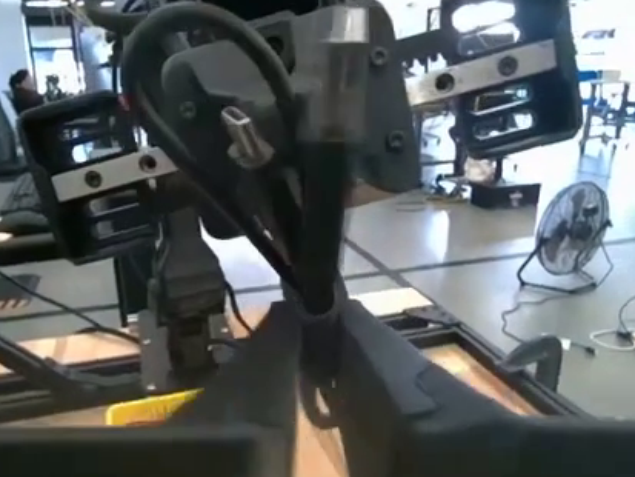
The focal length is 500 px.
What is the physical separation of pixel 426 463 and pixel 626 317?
3.070 meters

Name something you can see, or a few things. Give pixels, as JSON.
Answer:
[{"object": "black cable", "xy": [259, 54]}]

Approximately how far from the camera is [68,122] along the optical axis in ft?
0.539

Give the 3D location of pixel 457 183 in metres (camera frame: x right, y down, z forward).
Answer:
(1.341, -0.531, 4.999)

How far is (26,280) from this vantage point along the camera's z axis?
2954 mm

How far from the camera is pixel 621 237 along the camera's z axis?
151.45 inches

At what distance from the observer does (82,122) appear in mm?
165

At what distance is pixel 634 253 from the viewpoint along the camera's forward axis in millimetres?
3561

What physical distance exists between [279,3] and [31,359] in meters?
0.504

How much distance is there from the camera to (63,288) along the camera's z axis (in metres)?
2.833

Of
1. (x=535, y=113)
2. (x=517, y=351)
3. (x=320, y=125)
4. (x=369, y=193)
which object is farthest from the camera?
(x=517, y=351)

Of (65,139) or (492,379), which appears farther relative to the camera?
(492,379)

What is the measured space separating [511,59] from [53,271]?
343.6 centimetres

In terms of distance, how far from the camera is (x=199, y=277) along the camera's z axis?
546 millimetres

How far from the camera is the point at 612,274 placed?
322.5cm

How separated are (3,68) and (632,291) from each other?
17.074ft

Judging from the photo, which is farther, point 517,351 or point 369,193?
point 517,351

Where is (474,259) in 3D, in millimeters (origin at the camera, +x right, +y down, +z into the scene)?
(1042, 140, 3475)
